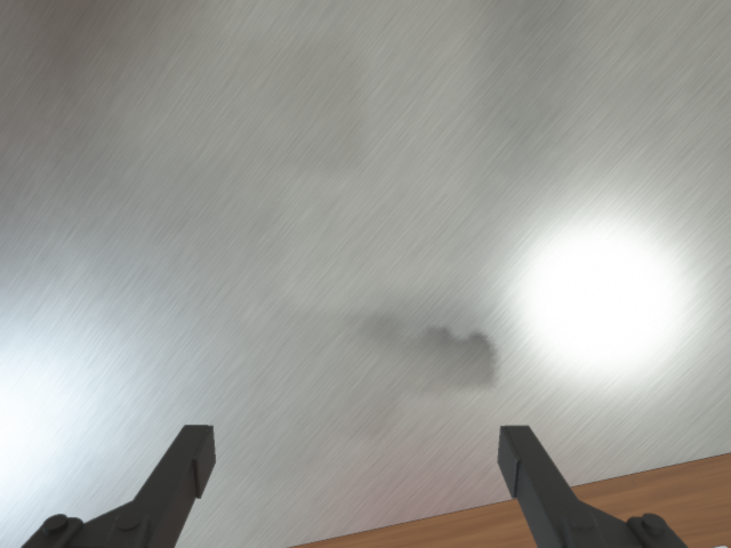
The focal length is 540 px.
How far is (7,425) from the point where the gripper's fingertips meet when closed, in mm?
260

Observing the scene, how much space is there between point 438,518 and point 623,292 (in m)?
0.137

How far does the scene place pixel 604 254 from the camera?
0.783 ft

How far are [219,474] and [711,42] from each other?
0.997 ft

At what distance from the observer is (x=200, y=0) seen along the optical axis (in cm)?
26.8

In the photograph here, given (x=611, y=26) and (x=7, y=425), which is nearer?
(x=611, y=26)

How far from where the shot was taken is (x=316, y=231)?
26.5 cm

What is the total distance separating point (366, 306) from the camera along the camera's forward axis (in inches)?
10.34

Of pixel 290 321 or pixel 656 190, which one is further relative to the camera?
pixel 290 321

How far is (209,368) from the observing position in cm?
28.2

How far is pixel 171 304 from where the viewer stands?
284mm

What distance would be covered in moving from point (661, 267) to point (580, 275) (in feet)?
0.109

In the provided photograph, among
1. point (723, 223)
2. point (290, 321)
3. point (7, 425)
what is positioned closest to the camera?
point (723, 223)

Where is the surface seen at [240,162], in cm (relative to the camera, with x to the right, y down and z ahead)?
(-6.2, -5.5, 27.0)

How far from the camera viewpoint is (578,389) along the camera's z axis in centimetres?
24.5

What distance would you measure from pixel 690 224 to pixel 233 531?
0.874 ft

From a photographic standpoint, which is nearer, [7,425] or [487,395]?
[487,395]

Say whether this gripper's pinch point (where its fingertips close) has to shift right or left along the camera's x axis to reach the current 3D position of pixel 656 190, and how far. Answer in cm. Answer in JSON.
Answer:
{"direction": "right", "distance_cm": 12.7}

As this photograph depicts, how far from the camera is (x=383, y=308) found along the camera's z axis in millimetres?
261

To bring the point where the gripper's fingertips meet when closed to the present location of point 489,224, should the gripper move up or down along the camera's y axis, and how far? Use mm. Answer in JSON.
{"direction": "up", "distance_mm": 71}

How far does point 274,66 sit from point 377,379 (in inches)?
6.30

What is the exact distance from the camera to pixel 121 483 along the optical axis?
29.9 cm

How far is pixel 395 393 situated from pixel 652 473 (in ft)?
0.390

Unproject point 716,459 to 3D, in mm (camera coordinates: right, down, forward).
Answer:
(152, 80, 235)

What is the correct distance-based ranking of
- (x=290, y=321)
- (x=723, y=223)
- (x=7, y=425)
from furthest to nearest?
(x=7, y=425) > (x=290, y=321) > (x=723, y=223)

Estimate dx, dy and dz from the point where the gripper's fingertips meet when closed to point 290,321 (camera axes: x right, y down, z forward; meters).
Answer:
(-0.035, -0.025, 0.117)

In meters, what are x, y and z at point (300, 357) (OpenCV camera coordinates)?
(-0.032, 0.042, 0.271)
